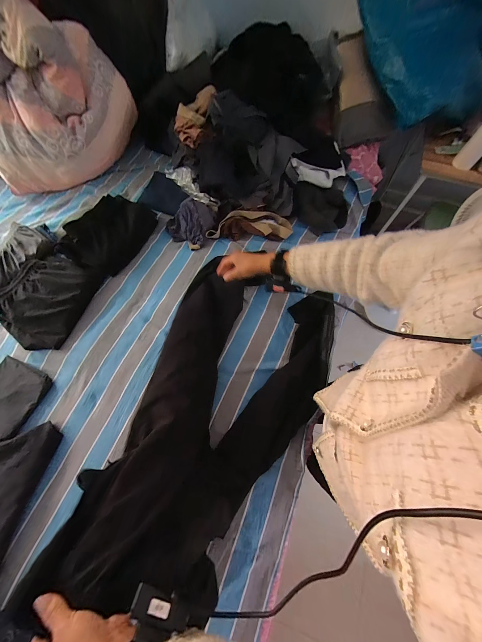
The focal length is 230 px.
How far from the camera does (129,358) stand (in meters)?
0.688

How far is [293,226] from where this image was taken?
32.36 inches

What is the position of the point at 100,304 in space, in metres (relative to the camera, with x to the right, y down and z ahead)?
(-0.461, -0.054, 0.757)

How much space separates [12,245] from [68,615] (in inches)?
37.48

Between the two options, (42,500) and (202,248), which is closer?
(42,500)

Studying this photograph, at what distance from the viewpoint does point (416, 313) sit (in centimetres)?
26.1

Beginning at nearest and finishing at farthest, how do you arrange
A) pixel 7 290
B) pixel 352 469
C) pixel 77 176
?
1. pixel 352 469
2. pixel 7 290
3. pixel 77 176

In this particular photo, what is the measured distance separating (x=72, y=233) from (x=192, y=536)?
0.870m

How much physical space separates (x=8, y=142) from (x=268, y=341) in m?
1.099

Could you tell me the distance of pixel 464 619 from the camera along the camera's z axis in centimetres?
14.4

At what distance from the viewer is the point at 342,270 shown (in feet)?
1.438

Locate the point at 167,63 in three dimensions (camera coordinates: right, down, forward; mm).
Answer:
(-288, -1005, 899)

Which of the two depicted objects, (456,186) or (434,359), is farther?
(456,186)

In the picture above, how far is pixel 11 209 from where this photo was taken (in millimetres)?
875

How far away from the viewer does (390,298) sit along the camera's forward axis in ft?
1.196

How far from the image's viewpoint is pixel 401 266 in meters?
0.323

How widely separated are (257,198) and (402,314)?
0.660 m

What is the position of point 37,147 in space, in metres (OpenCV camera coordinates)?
(-0.690, -0.590, 0.781)

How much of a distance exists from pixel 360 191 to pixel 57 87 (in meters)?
1.086

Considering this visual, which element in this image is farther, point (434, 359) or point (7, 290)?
point (7, 290)

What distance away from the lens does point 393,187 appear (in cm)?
141.6

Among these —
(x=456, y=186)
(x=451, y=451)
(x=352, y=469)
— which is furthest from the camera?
(x=456, y=186)

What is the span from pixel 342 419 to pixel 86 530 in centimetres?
42.7
